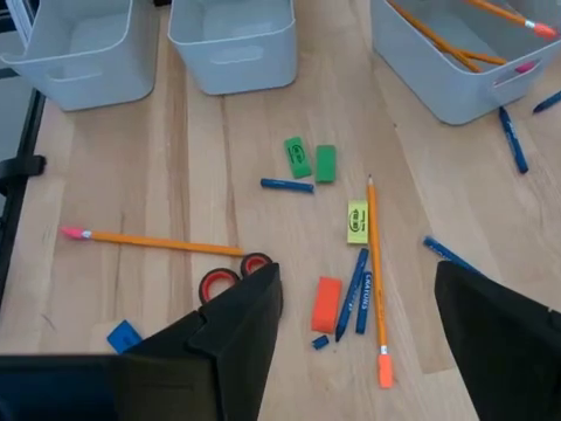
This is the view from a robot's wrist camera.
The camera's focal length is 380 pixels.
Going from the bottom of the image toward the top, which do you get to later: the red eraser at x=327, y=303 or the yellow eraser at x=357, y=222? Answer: the yellow eraser
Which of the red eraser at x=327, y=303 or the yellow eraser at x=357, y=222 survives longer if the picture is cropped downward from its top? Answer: the red eraser
